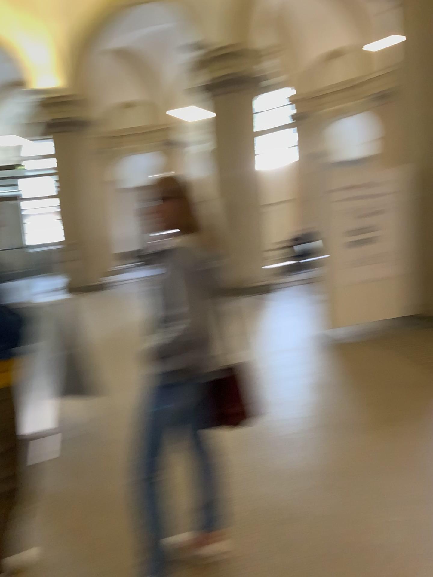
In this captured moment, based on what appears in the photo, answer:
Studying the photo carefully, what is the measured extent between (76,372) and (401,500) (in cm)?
281

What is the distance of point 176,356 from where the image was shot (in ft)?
5.90

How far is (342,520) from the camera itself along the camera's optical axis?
2.30 meters

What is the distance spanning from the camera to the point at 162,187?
1881mm

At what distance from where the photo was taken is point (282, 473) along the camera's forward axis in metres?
2.77

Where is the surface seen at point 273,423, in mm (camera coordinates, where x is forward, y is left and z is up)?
(3482, -400, -988)

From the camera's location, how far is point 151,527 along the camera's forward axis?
6.10ft

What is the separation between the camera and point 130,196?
6.36ft

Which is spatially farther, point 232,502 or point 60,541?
point 232,502

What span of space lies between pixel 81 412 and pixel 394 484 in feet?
8.16

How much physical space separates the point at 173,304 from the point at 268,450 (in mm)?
1744

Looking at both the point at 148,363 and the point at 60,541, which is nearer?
the point at 148,363

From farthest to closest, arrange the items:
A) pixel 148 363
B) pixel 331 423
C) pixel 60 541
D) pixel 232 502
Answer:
pixel 331 423 > pixel 232 502 > pixel 60 541 > pixel 148 363

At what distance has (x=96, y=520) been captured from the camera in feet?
8.01

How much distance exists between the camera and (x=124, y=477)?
192 cm

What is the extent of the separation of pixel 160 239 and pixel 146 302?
9.8 inches

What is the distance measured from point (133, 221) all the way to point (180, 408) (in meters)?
0.78

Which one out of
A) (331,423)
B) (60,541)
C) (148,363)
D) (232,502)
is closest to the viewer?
(148,363)

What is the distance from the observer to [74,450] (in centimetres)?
327

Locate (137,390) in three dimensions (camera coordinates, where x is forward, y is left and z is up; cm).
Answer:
(184, 30, -39)

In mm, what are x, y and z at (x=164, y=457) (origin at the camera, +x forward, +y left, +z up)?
(3027, 331, -1071)

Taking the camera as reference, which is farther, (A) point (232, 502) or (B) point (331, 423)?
(B) point (331, 423)

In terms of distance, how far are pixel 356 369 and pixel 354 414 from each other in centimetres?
105
